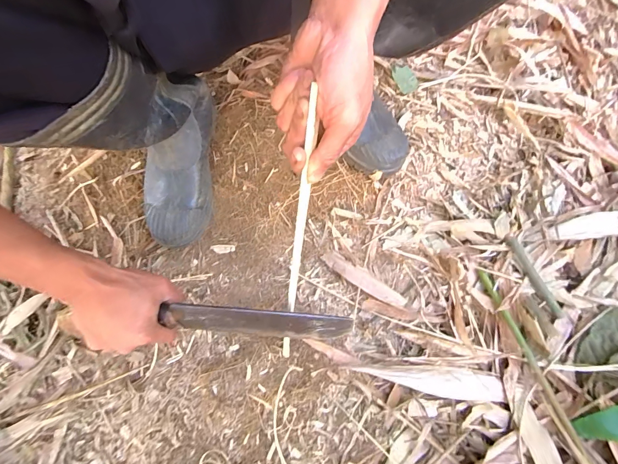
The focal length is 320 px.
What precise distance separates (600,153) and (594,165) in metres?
0.023

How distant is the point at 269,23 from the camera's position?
0.400 metres

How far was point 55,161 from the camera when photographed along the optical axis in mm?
582

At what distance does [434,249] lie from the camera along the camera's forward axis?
0.488 meters

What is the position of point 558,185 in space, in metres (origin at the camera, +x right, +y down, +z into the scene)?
(0.421, -0.078, 0.545)

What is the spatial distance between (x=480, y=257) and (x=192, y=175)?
1.412 feet

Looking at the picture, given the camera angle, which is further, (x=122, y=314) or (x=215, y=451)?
(x=215, y=451)

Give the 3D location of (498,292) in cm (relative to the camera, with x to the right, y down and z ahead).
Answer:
(27.2, 8.7, 46.5)

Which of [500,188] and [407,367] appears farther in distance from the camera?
[500,188]

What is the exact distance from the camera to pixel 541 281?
0.460 metres

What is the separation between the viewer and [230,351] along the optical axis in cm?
45.6

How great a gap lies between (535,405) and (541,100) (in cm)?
49.5

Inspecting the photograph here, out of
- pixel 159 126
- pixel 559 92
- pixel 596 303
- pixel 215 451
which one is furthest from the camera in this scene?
pixel 559 92

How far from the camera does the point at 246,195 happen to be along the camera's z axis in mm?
477

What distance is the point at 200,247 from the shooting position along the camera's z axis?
489 mm

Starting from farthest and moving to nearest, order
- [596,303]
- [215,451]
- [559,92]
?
1. [559,92]
2. [596,303]
3. [215,451]

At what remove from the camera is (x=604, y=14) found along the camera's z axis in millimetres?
645

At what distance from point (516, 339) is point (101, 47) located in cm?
55.2

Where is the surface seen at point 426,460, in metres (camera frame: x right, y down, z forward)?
(0.151, 0.294, 0.416)

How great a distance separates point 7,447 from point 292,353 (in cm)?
36.6

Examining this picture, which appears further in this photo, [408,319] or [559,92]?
[559,92]

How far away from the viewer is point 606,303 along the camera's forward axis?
474 millimetres

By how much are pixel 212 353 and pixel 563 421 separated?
0.460 meters
